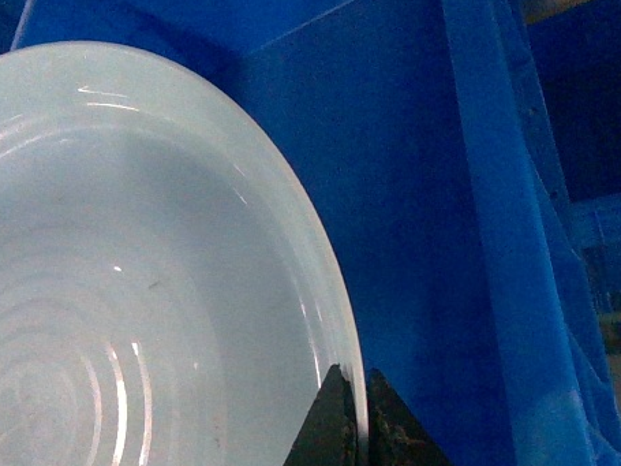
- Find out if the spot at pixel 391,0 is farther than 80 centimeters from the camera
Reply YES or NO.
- NO.
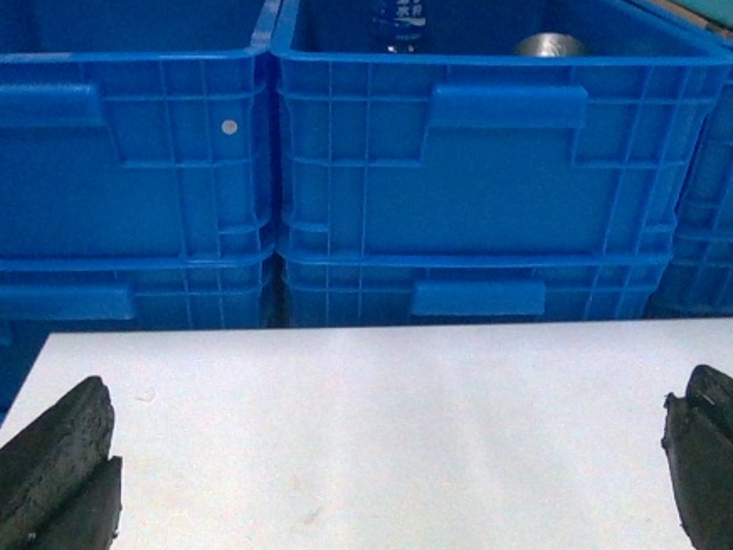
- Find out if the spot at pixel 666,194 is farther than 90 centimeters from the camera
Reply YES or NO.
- NO.
